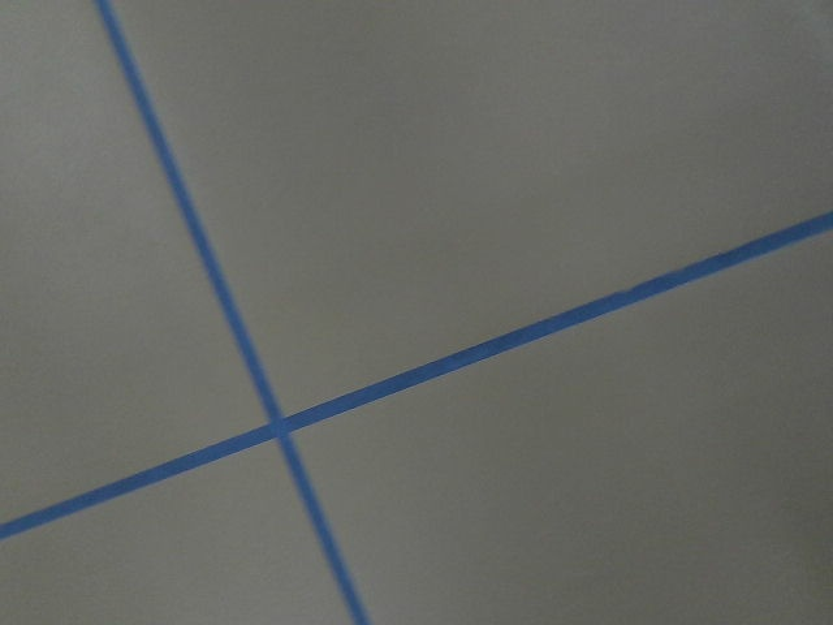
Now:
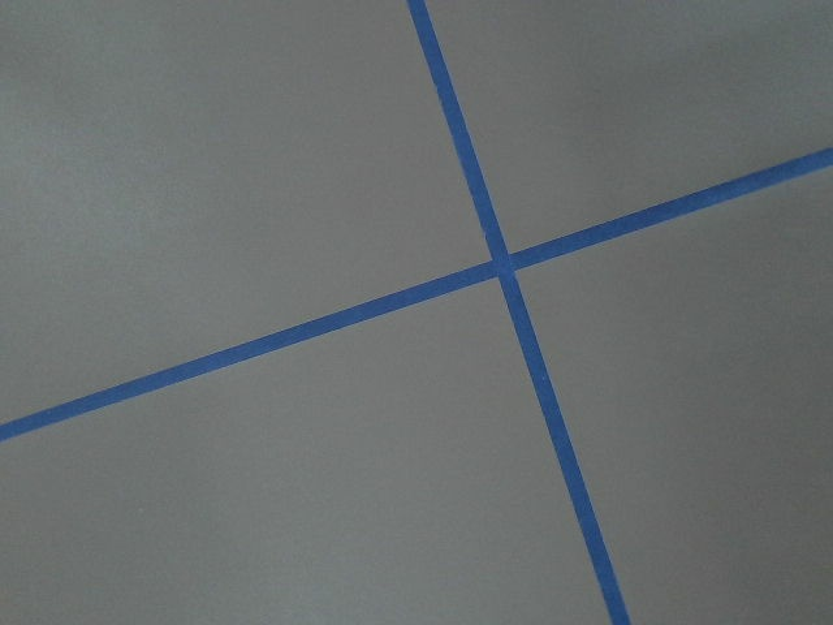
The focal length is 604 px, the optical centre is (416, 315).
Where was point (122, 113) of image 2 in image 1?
out of view
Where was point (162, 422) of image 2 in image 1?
[30, 548]
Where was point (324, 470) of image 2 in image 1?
[175, 588]
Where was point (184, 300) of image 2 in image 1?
[41, 437]
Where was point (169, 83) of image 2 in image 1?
[14, 238]
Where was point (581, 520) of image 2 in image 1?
out of view
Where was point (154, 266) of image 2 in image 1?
[13, 407]
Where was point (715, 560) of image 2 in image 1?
out of view
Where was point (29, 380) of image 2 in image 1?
out of view
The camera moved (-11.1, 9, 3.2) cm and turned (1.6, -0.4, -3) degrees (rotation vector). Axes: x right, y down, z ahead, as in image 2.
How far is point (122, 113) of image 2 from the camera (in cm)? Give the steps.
Match in image 1: out of view, so can't triangulate
Depth ≈ 38.2 cm
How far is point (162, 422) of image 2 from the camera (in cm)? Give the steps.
Match in image 1: (30, 548)
Lens distortion: small
Corrected for the turn = (30, 548) rotated by (-1.6, 0.4, 3) degrees = (20, 546)
Parallax in x = 20 − 162 = -142 px
Pixels from centre = 20 − 416 = -396 px
Depth = (focal length × move right − pixels from centre × move ahead) / parallax = (604 × (-11.1) − (-396) × 3.2) / (-142) = (-6704.4 − (-1267.2)) / (-142) = -5437.2 / (-142) = 38.3 cm
